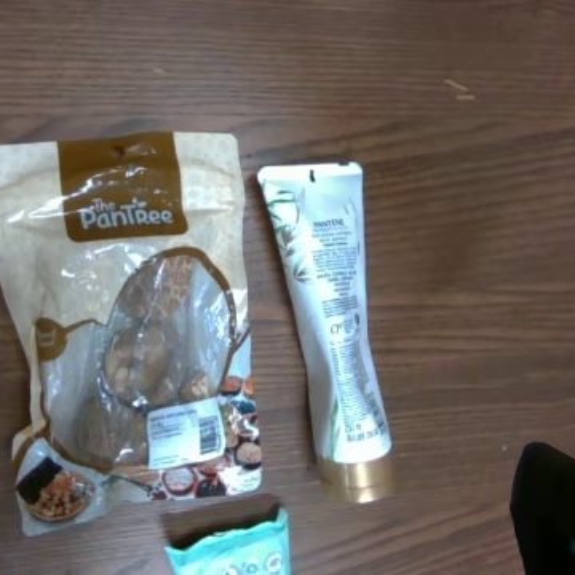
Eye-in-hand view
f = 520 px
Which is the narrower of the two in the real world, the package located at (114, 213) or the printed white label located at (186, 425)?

the printed white label

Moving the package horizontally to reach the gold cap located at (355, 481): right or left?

right

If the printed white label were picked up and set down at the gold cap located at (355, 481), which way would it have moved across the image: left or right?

right

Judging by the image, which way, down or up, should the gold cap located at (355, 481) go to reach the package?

up

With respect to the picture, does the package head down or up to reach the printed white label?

down

